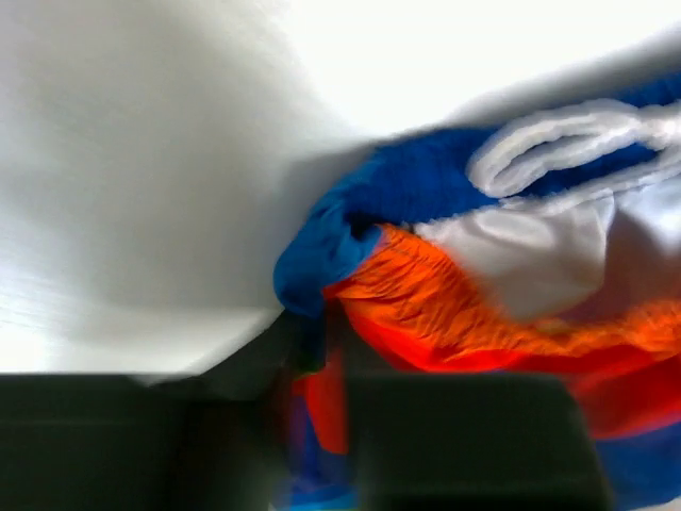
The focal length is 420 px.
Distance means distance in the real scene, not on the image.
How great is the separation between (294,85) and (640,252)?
0.382ft

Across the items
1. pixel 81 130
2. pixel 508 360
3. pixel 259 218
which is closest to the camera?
pixel 81 130

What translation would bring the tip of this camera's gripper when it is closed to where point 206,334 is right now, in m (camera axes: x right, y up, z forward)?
(-0.041, -0.011, 0.004)

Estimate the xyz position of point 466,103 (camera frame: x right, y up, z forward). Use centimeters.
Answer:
(3.3, 3.8, 10.2)

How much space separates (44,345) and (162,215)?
74 mm

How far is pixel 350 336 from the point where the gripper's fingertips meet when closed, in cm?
3.9

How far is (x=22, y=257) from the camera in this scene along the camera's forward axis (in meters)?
0.11

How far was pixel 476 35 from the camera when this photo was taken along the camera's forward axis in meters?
0.09

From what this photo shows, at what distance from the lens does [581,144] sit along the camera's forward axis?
0.10 metres

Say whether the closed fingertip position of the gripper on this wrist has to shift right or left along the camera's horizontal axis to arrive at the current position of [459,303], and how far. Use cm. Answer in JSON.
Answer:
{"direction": "right", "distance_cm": 4.7}

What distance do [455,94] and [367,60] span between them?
24mm

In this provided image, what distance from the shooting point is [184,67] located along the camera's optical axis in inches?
3.29

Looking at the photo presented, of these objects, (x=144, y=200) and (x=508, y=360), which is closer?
(x=144, y=200)

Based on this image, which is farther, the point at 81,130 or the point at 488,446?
the point at 81,130

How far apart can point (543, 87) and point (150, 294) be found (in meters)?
0.12

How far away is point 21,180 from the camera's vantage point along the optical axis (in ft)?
0.31

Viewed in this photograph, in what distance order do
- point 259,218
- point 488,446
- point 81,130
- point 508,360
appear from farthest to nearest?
1. point 508,360
2. point 259,218
3. point 81,130
4. point 488,446

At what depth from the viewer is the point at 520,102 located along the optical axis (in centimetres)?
10.4

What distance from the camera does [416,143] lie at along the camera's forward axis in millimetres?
105

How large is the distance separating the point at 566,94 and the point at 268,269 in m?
0.10

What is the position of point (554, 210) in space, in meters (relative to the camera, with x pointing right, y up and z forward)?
(0.065, 0.014, 0.121)

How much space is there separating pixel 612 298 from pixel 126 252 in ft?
0.51

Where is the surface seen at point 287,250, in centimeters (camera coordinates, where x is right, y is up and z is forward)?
(-1.3, 0.3, 12.3)

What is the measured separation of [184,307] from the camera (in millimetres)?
139

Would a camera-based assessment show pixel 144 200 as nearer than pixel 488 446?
No

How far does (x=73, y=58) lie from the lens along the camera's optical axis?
0.257 feet
